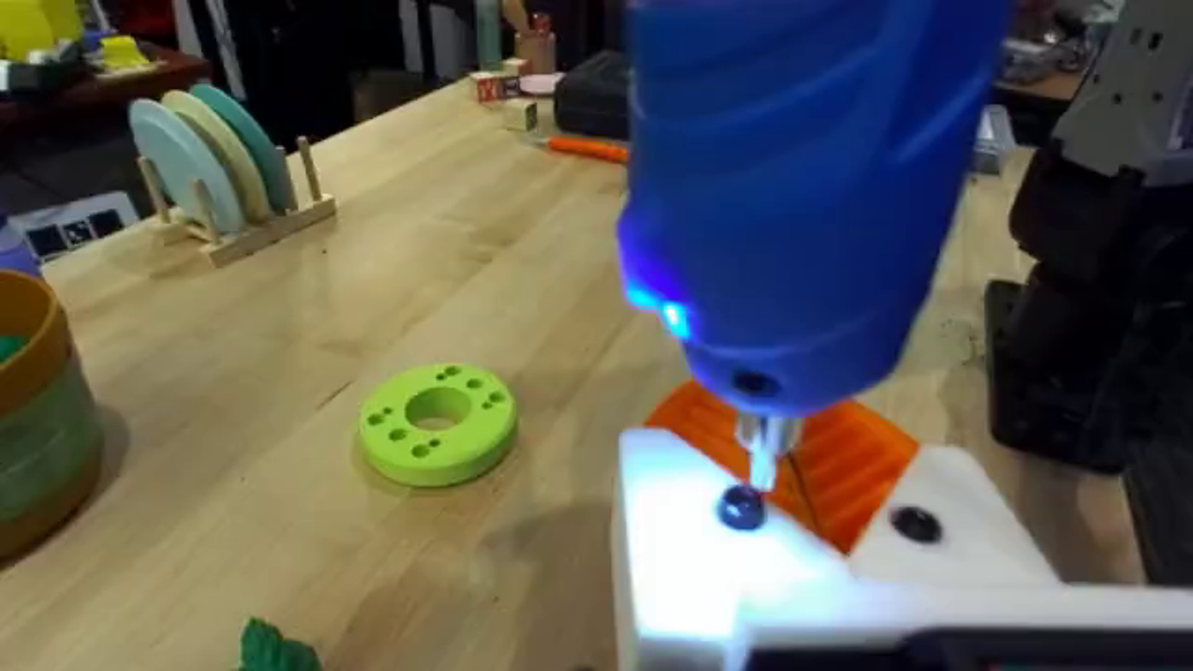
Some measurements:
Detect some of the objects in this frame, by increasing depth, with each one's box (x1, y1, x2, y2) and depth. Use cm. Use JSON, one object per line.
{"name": "green round disc", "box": [358, 363, 516, 486], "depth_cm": 40.5}
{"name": "small wooden block", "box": [201, 226, 276, 268], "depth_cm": 55.9}
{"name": "orange marker", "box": [546, 136, 628, 164], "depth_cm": 75.8}
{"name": "black case", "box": [554, 50, 630, 140], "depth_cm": 79.7}
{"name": "small wooden block", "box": [503, 99, 539, 132], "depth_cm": 83.7}
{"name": "small wooden block", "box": [470, 73, 501, 104], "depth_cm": 92.7}

